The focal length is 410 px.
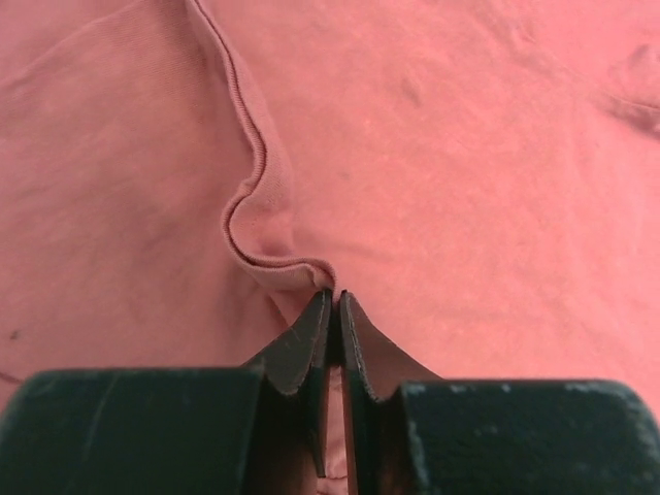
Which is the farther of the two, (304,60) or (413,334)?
(413,334)

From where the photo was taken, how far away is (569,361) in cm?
23.4

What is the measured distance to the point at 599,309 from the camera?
23.6 cm

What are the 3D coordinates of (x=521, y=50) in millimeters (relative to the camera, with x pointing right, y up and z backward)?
(89, 99, -195)

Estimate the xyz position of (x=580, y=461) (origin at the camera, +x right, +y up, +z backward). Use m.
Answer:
(0.018, -0.015, -0.030)

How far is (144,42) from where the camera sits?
0.146 metres

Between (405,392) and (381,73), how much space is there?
168mm

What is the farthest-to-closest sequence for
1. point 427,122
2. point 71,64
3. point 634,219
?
point 634,219
point 427,122
point 71,64

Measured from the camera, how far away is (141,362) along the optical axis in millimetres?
161

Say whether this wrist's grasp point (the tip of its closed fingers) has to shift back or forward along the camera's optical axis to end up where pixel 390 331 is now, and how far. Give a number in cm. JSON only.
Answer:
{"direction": "forward", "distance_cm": 4.5}

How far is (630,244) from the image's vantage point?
0.236 meters

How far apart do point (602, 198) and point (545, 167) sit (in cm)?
4.5

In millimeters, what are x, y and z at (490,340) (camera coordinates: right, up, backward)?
(80, -46, -213)

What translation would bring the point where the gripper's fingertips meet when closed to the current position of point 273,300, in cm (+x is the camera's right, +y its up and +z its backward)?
(-2.6, -0.2, -2.3)

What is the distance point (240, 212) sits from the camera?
0.514 feet

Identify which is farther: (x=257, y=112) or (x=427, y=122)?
(x=427, y=122)

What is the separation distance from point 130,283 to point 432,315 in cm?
13.6

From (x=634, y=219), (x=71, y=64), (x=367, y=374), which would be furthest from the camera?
(x=634, y=219)

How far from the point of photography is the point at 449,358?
0.678ft

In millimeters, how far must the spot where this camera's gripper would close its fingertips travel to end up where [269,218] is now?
43

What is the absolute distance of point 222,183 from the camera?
6.29 inches

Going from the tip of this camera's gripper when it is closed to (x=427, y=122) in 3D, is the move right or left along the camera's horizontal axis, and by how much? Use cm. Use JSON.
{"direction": "right", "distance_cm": 4.2}

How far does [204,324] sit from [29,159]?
0.281 ft

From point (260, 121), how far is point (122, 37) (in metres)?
0.056

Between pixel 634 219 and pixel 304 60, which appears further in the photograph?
pixel 634 219

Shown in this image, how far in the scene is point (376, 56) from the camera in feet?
0.568

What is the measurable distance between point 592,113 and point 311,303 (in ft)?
0.622
